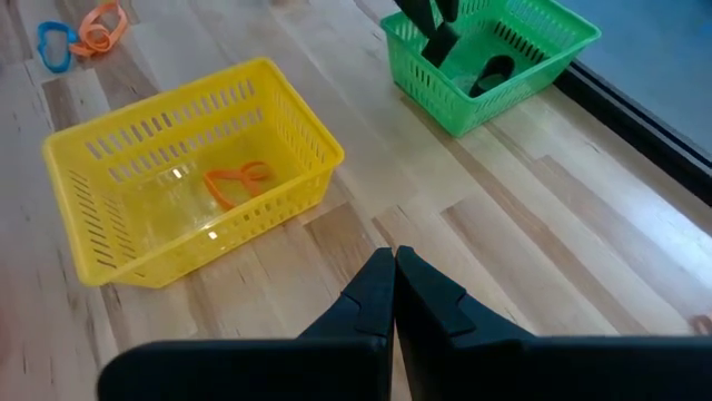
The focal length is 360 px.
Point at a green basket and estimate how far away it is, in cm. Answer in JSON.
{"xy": [527, 29], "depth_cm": 33.9}
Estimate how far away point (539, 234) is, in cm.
26.2
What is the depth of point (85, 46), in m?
0.338
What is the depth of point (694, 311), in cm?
23.7
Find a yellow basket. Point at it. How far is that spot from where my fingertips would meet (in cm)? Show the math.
Where the fingertips would meet: pixel (398, 262), depth ≈ 10.9 cm
Yellow basket: pixel (149, 224), depth ≈ 25.1 cm
Forward = object depth - fingertip depth = 25.1 - 10.9 = 14.2 cm
Right of the fingertips ≈ -16.0 cm
Down from the fingertips ≈ -0.2 cm
Total distance = √(forward² + right² + down²) = √(14.2² + (-16.0)² + (-0.2)²) = 21.4 cm
